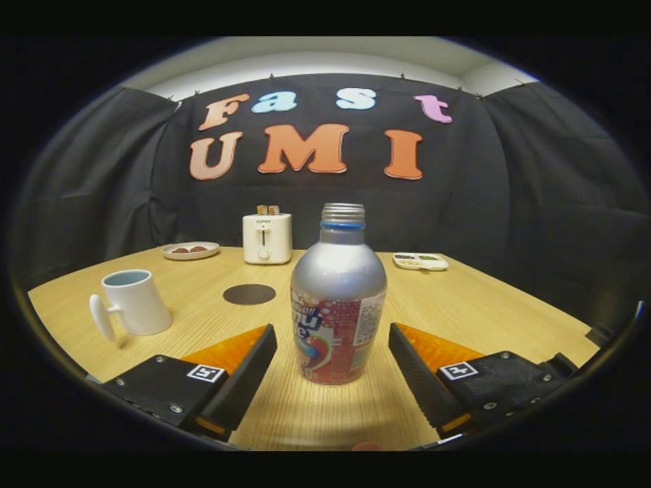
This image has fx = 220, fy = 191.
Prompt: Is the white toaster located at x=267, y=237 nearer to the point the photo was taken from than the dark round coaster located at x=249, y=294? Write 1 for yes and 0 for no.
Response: 0

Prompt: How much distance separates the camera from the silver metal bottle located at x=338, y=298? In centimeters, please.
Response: 13.6

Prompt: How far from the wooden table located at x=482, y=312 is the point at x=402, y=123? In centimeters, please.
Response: 89.6

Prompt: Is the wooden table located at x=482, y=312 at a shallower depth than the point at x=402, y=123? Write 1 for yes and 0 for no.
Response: 1

